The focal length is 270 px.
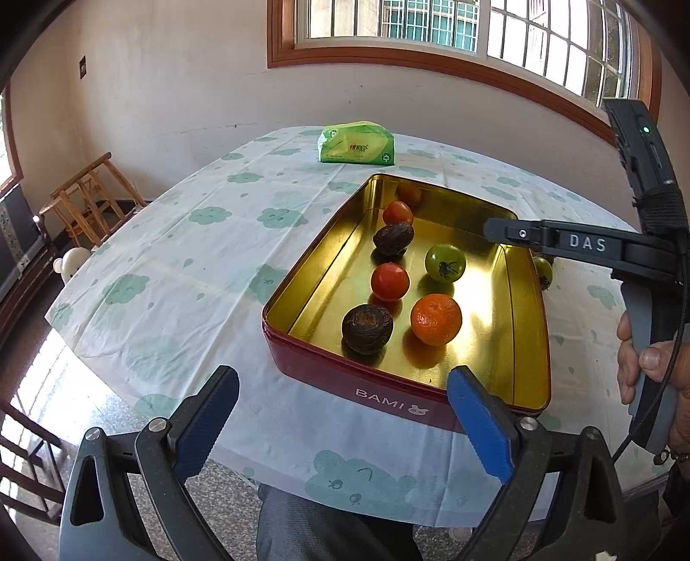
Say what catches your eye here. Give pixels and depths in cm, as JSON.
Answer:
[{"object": "tissue pack", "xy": [355, 143], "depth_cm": 41.2}, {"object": "tin", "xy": [524, 276], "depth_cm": 19.9}]

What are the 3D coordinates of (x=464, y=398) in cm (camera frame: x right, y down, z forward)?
(4.7, 4.1, 9.1)

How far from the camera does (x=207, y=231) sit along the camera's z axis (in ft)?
0.943

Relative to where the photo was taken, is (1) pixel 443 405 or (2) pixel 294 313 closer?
(1) pixel 443 405

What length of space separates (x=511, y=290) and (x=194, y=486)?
89.2 cm

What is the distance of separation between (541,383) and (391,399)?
0.093 meters

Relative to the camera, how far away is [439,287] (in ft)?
0.758

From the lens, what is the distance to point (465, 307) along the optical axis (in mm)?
216

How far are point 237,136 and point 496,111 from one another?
1.034 meters

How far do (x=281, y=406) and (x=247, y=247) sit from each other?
0.174m

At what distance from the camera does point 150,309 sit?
20.3 centimetres

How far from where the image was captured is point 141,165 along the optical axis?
121.9 cm

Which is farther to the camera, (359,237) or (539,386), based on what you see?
(359,237)

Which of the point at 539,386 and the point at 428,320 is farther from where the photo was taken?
the point at 428,320

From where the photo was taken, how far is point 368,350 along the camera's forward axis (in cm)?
17.4

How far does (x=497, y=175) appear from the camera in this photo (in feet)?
1.542

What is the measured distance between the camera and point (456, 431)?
14.3 cm

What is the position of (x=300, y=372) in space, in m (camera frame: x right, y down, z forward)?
(-0.026, 0.049, 0.157)
